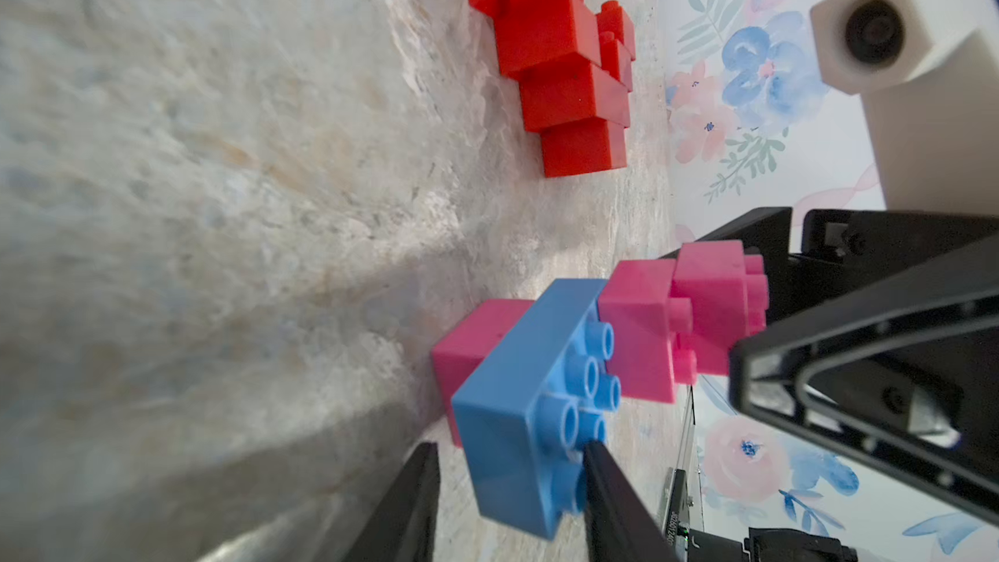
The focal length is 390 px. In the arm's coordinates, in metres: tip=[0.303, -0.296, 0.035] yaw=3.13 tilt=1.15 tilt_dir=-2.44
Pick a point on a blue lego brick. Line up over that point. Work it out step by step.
Blue lego brick: pixel (522, 423)
Where the gripper would land: (435, 438)
Gap right in the picture: about -0.018 m (as if seen from straight overhead; perspective puts the point's pixel right of the landing spot)
Gap up in the picture: about 0.013 m
Picture right, in the arm's axes = (cos(yaw), sin(yaw)) = (cos(3.13), sin(3.13)) = (-1.000, 0.012)
Picture up, in the arm's axes = (-sin(yaw), cos(yaw)) = (-0.012, -1.000)
Move = gap right * picture right + gap up * picture up = -0.018 * (-1.000, 0.012) + 0.013 * (-0.012, -1.000) = (0.018, -0.013) m
Target = tip + move = (0.303, -0.296) + (0.018, -0.013) = (0.321, -0.309) m
Distance to move = sqrt(0.018^2 + (-0.013)^2) = 0.022 m
Lined up to begin with (within 0.02 m)? 0.022 >= 0.02, so no
